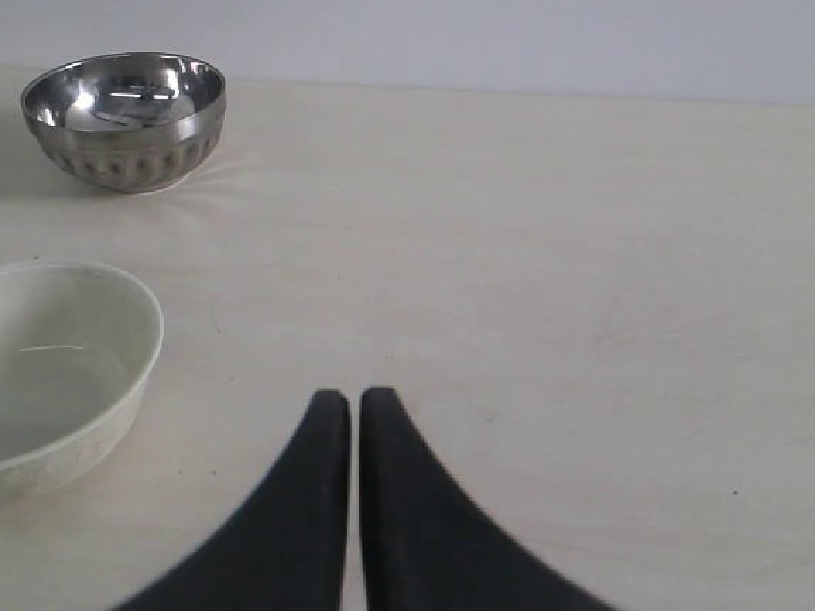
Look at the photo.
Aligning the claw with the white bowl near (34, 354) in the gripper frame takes 7 inches left and 4 inches down.
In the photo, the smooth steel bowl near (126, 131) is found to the left of the gripper.
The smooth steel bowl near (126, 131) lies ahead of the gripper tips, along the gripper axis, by 14 inches.
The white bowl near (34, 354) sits 12 inches from the gripper's fingertips.
